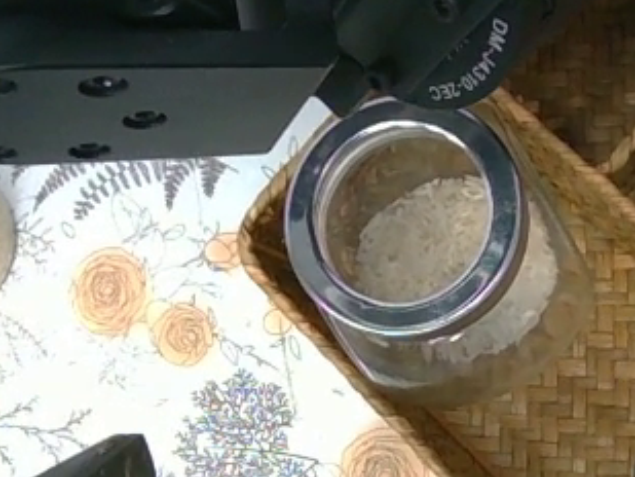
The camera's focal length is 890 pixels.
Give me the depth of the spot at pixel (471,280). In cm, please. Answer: 23.8 centimetres
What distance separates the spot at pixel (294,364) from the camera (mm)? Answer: 362 millimetres
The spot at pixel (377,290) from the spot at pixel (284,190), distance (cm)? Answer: 7.1 centimetres
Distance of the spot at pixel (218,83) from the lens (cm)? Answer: 12.6 centimetres
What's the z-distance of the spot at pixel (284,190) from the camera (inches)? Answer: 12.4 inches
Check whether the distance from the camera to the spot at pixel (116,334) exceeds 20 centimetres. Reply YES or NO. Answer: YES
